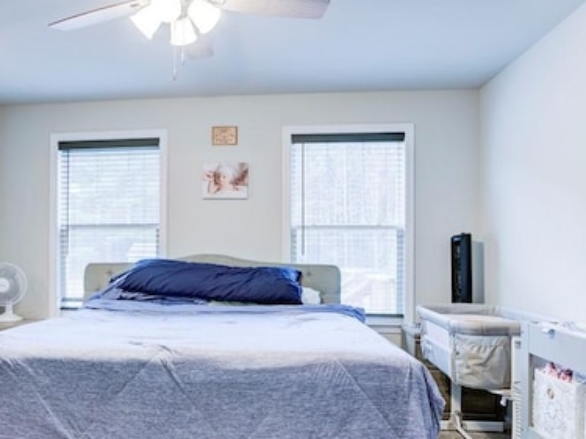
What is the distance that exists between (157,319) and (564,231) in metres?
2.23

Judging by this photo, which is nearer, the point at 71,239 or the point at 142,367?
the point at 142,367

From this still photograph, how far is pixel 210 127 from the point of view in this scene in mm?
4112

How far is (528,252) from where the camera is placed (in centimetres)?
338

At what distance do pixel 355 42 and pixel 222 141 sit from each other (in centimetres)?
139

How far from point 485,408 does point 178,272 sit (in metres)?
2.23

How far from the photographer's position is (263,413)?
1.67 meters

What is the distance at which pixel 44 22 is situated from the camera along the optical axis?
8.75 feet

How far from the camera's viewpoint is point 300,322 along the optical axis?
8.49 feet

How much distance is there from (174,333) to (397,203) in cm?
253

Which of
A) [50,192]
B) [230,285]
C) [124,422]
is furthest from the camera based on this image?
[50,192]

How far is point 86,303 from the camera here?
125 inches

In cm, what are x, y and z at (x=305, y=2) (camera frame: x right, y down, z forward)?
(4, -86, 213)

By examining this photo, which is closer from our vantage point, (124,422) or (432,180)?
(124,422)

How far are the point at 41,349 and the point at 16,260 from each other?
2.74 metres

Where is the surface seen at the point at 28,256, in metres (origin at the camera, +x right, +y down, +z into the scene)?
(-2.26, 0.32, 4.04)

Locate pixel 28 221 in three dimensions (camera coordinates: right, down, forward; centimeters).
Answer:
(-226, 1, 407)

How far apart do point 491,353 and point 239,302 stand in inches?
56.4

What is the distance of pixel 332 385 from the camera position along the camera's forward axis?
169 centimetres

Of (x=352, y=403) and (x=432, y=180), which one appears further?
(x=432, y=180)

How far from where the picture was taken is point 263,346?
1.85 m

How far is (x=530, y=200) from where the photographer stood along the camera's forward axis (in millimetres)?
3374

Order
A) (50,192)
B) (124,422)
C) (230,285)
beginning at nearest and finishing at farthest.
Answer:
(124,422)
(230,285)
(50,192)
